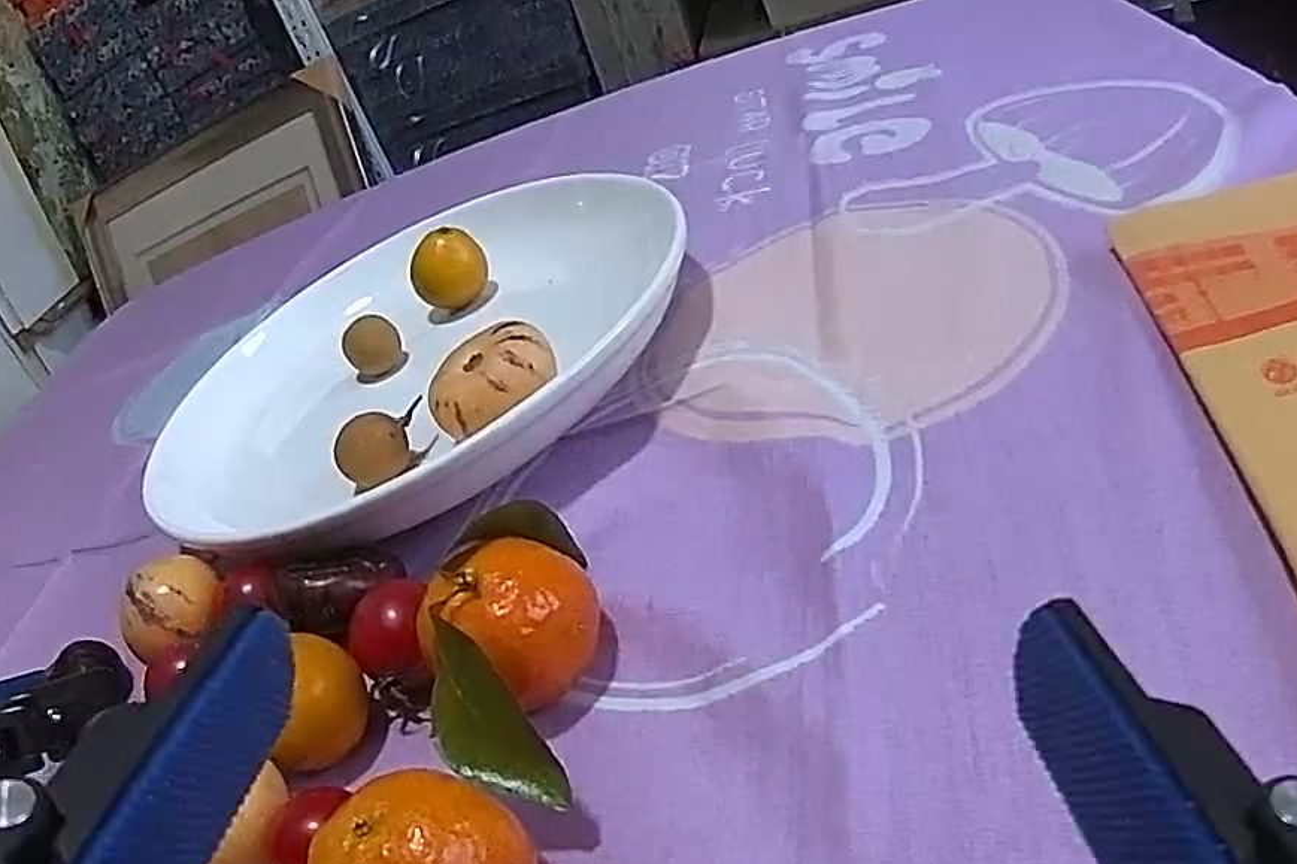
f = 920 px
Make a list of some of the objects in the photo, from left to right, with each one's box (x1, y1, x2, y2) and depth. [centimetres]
- white oval plate: [143, 175, 687, 551]; 38.4 cm
- red cherry tomato: [218, 560, 279, 622]; 27.5 cm
- red cherry tomato: [346, 579, 425, 680]; 23.3 cm
- green leaf: [431, 615, 573, 812]; 18.5 cm
- green leaf: [442, 500, 588, 569]; 23.7 cm

